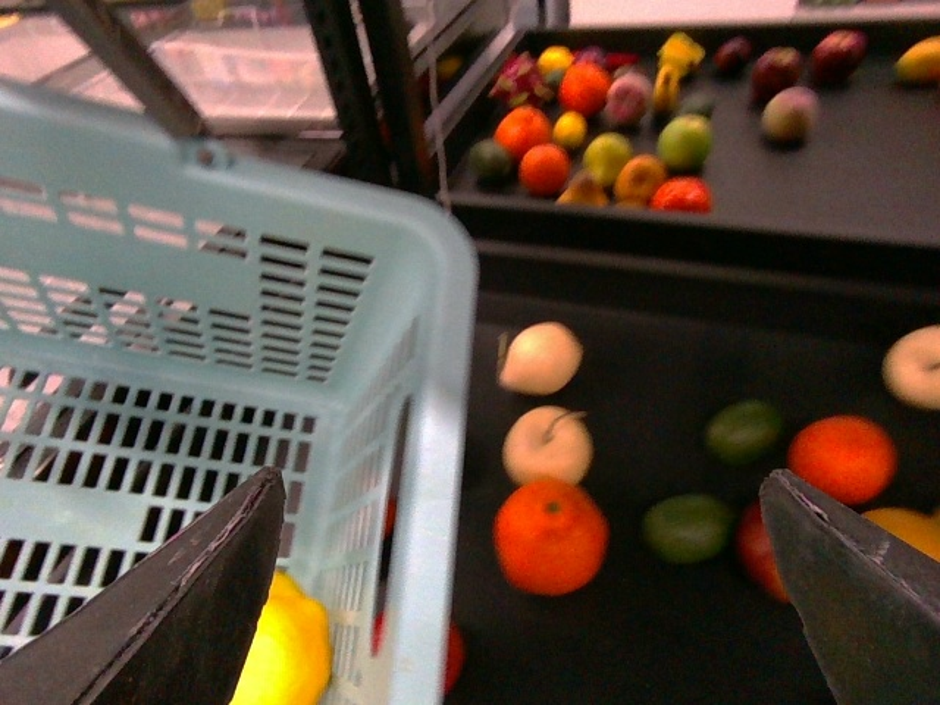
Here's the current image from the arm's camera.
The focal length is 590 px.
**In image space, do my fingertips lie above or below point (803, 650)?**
Above.

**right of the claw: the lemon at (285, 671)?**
No.

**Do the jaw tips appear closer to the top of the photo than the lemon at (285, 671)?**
Yes.

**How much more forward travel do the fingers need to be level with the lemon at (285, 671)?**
Approx. 3.6 in.

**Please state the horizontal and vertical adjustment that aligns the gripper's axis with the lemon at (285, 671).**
Left 3.8 in and down 7.9 in.

